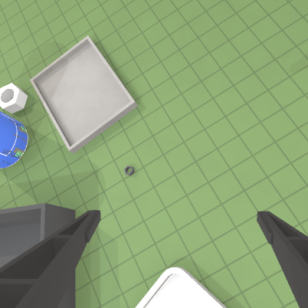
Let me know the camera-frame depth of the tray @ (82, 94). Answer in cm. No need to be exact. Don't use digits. Forty-one centimetres.
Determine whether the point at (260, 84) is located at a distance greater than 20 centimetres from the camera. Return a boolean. True
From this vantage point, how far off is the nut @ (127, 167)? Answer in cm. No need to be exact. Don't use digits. Thirty-seven centimetres.
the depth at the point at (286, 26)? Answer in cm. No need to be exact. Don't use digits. Thirty-six centimetres.
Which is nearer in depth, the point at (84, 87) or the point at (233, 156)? The point at (233, 156).
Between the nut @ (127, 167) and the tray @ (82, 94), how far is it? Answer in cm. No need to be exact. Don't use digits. Twelve centimetres.
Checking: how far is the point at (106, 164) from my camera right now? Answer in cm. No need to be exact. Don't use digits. Thirty-eight centimetres.
